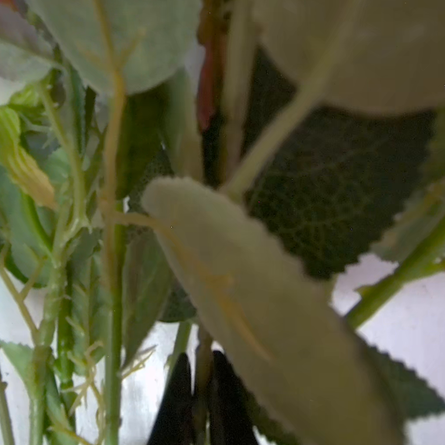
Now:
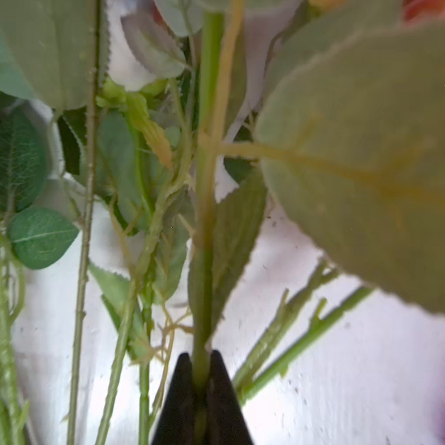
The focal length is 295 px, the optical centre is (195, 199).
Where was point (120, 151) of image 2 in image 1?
[1, 187]
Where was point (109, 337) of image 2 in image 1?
hidden
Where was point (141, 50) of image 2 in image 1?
out of view
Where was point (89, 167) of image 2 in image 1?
out of view
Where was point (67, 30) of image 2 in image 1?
out of view
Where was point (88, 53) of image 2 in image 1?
out of view
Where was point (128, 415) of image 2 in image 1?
out of view
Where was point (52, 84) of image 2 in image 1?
out of view
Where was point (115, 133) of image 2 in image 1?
out of view
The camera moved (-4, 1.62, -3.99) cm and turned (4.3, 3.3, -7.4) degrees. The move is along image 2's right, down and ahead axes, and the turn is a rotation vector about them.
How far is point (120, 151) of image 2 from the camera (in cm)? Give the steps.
Match in image 1: (1, 187)
Lens distortion: small
Corrected for the turn = (1, 187) rotated by (-4.3, -3.3, 7.4) degrees = (-22, 182)
Shift in x = -22 - 120 = -142 px
Pixels from centre = -22 - 195 = -217 px
Depth = (focal length × move right - pixels from centre × move ahead) / shift = (295 × (-4) - (-217) × (-3.99)) / (-142) = (-1180 - 865.83) / (-142) = -2045.83 / (-142) = 14.4 cm
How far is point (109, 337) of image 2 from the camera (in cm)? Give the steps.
Match in image 1: hidden, so can't triangulate
Depth by eye ≈ 17.1 cm
